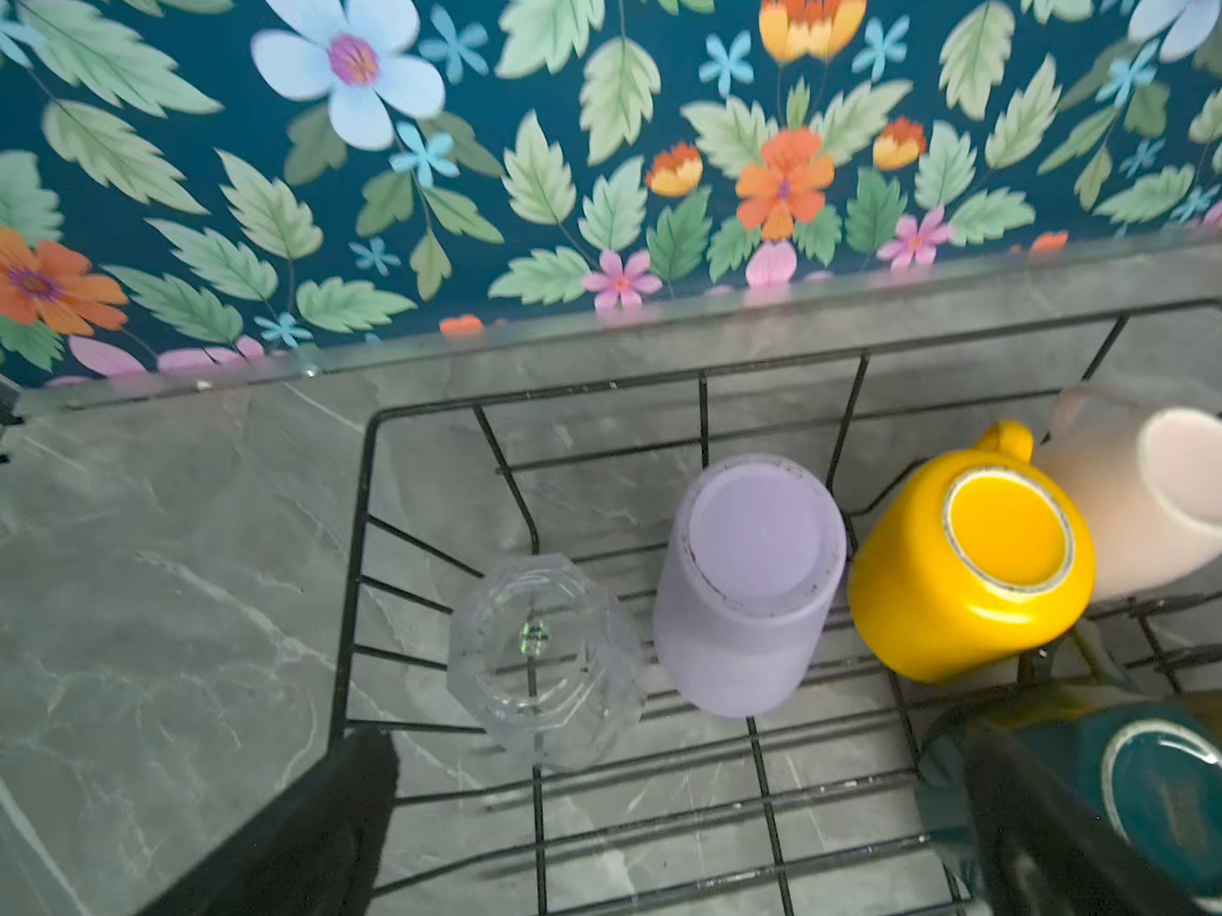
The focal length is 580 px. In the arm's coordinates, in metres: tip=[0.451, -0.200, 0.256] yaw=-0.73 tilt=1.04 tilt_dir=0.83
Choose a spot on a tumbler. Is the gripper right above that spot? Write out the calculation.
Tumbler: at (747, 588)
Where the gripper would land: (671, 809)
Offset right in the image ≈ 0.024 m
Offset up in the image ≈ 0.054 m
Image right, in the arm's axes = (cos(yaw), sin(yaw)) = (cos(-0.73), sin(-0.73)) = (0.745, -0.667)
Image up, in the arm's axes = (-sin(yaw), cos(yaw)) = (0.667, 0.745)
Move = offset right × image right + offset up × image up = 0.024 × (0.745, -0.667) + 0.054 × (0.667, 0.745) = (0.054, 0.024) m
Goal = tip + move = (0.451, -0.200) + (0.054, 0.024) = (0.505, -0.176) m
Distance to move = √(0.054² + 0.024²) = 0.059 m
Lined up (within 0.02 m)? 0.059 ≥ 0.02, so no
